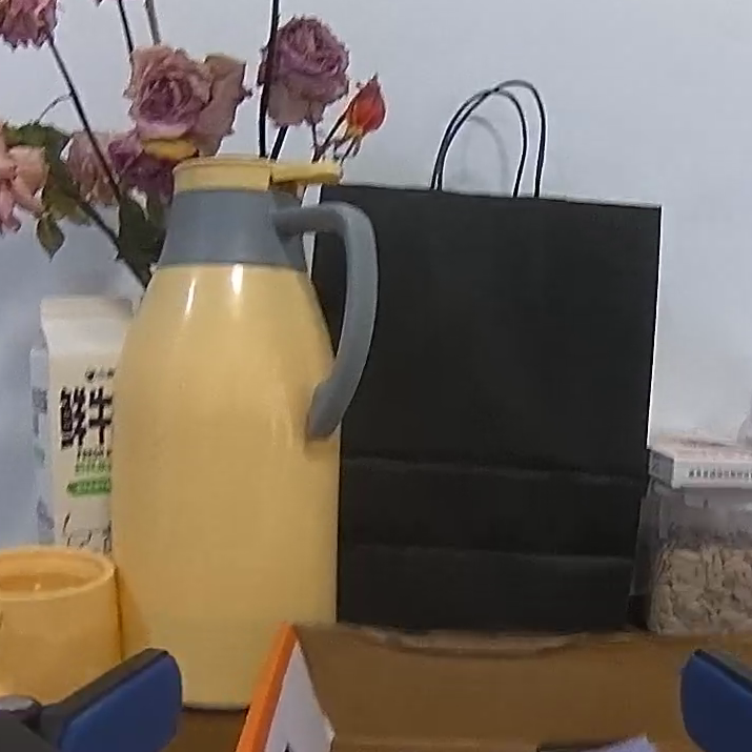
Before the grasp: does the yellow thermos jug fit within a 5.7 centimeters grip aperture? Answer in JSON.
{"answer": false}
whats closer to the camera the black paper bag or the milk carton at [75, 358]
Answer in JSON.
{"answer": "milk carton"}
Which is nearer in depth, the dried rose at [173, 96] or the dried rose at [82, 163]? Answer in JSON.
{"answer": "dried rose at [173, 96]"}
